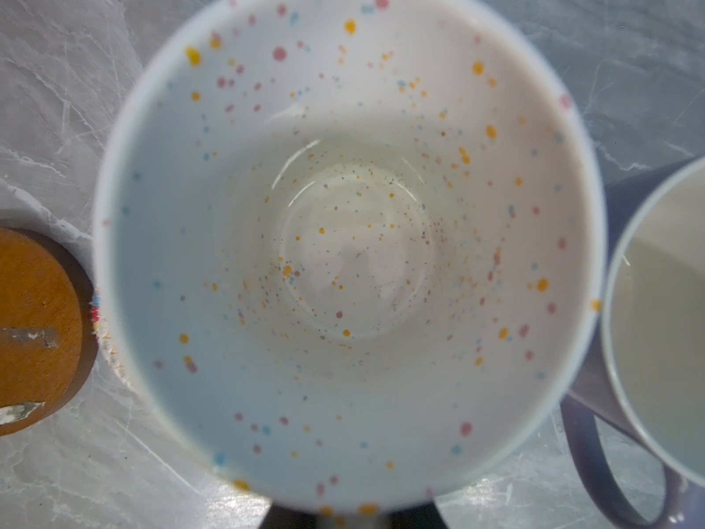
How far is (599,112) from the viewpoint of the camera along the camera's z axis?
0.537 feet

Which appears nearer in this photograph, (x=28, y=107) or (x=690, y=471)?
(x=690, y=471)

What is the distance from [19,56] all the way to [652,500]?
0.442 m

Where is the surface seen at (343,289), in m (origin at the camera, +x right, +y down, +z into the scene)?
(-0.004, 0.011, 0.137)

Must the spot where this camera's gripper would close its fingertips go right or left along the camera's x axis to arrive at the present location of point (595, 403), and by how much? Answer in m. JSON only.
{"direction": "right", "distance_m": 0.074}

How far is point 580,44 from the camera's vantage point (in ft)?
0.536

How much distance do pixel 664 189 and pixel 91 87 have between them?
0.879 ft

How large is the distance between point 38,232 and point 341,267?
18.7 centimetres

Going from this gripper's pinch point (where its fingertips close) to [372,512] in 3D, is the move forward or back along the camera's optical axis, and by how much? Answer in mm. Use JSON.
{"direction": "back", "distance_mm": 41}

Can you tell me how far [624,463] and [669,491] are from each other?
10.5cm

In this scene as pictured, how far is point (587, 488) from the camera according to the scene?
12.3 centimetres

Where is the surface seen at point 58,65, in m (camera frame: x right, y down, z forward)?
(-0.175, -0.111, 0.177)

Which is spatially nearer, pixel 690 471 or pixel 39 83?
pixel 690 471

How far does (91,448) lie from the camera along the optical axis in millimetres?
182

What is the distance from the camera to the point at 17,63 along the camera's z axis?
17.9 centimetres

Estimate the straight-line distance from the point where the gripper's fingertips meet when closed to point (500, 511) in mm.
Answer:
142

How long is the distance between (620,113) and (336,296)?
18.8 cm

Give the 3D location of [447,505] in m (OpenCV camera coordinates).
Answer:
(0.055, 0.130, 0.173)

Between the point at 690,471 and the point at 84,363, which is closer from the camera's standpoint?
the point at 690,471

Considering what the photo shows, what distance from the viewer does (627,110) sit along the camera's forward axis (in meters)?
0.163

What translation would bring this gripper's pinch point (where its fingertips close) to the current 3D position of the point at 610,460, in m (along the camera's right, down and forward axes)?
(0.147, 0.057, 0.073)

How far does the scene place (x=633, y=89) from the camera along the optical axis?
0.163 m

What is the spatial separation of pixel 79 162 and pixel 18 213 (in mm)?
47

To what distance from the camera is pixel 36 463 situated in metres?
0.184

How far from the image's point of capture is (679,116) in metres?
0.162
